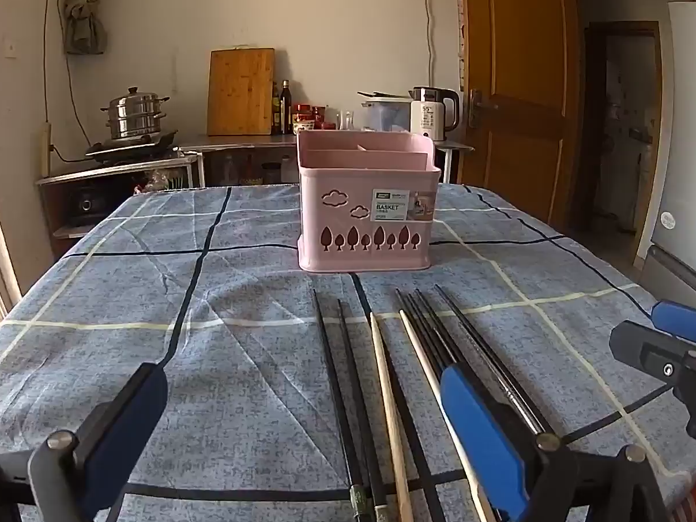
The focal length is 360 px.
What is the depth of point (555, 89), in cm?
128.6
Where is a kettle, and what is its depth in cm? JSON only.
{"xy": [431, 112], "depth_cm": 124.1}
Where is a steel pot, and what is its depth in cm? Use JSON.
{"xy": [135, 112], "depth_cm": 124.6}
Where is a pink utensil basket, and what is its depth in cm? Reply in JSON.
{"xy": [368, 205], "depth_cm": 34.6}
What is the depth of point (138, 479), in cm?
15.0
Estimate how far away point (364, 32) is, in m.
1.463
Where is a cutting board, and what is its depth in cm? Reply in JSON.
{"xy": [241, 92], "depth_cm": 150.2}
